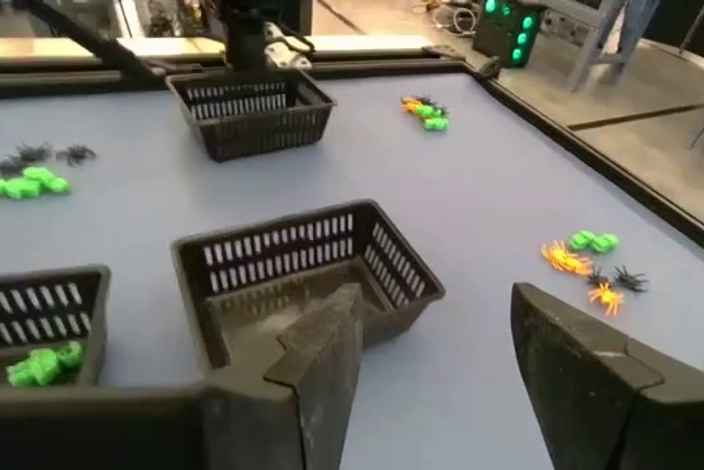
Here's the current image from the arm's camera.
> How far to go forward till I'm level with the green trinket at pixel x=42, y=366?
4.3in
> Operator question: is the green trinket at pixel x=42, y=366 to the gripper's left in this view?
Yes
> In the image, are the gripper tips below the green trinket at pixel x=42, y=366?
No
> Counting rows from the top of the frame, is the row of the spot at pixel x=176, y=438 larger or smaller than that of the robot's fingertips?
Larger
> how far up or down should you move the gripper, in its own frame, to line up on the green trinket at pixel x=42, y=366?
4.1in down
